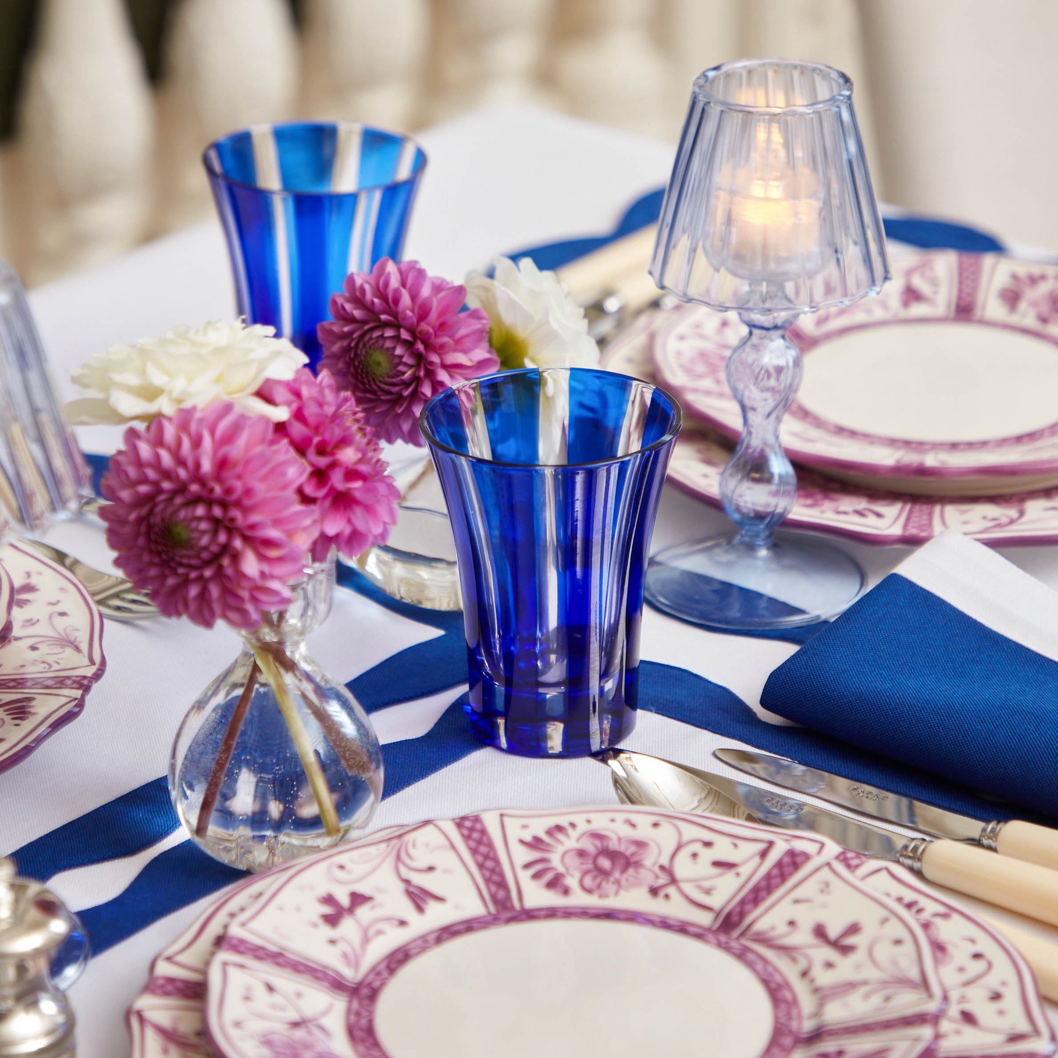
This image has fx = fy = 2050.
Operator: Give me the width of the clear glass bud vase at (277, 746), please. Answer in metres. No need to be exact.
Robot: About 0.06 m.
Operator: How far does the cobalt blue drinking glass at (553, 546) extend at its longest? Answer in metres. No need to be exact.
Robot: close to 0.12 m
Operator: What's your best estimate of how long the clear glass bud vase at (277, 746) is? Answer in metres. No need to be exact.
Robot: Roughly 0.09 m at its longest.
